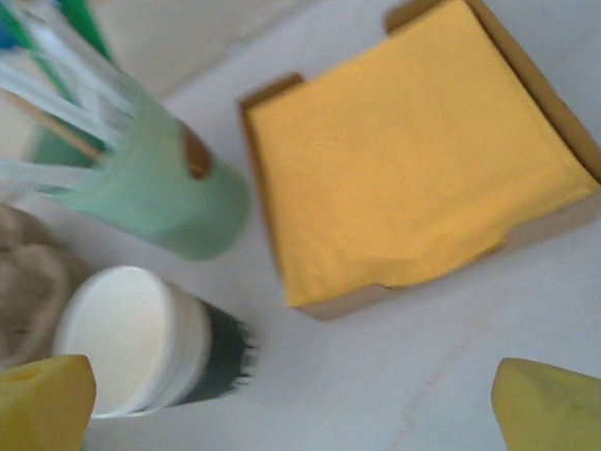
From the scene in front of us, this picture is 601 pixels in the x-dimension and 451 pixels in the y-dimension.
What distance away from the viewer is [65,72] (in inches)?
10.20

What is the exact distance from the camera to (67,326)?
0.250m

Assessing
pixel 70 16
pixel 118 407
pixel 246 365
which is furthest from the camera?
pixel 246 365

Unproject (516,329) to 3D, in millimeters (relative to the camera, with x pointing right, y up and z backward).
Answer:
(142, -68, -267)

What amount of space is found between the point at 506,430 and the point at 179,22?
0.511 metres

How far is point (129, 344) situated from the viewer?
22.5cm

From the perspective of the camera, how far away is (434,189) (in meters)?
0.283

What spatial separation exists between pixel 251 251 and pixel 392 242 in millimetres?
147

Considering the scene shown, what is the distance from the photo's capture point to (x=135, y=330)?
0.743ft

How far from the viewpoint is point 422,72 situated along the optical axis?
1.053 ft

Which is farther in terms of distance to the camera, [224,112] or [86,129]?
[224,112]

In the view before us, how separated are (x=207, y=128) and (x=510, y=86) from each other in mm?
306

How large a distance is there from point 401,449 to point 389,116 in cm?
24.1

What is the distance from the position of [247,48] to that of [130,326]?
0.369m

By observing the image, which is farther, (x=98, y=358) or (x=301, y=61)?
(x=301, y=61)

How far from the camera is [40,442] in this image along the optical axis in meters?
0.074

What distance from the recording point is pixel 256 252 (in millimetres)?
371

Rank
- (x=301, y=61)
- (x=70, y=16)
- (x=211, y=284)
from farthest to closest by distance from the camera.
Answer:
1. (x=301, y=61)
2. (x=211, y=284)
3. (x=70, y=16)

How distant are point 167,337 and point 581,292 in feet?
0.841

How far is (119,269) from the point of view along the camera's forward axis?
249 mm

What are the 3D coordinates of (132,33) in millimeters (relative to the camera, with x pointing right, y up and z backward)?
(-196, 223, -464)

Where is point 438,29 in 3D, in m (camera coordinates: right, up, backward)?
(0.110, 0.157, -0.326)

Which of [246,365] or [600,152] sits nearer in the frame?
[600,152]
